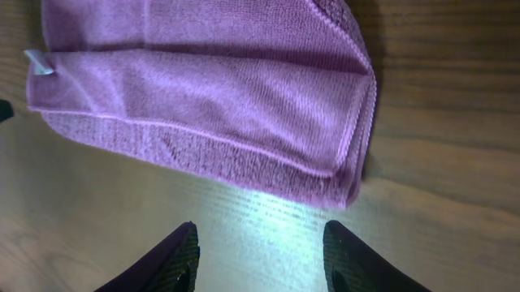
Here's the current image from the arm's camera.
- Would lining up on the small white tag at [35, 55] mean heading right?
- no
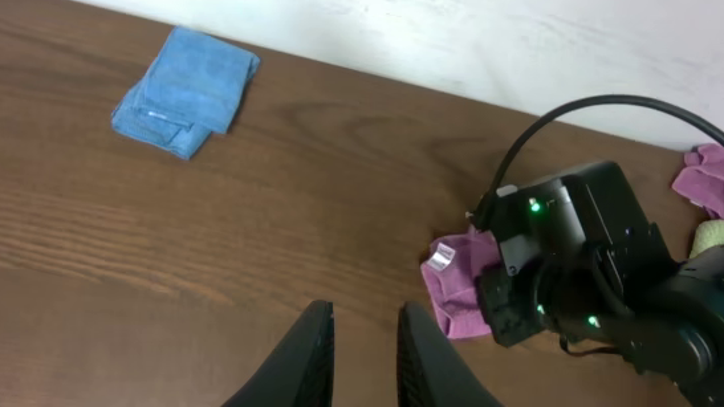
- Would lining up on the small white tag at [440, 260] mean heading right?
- yes
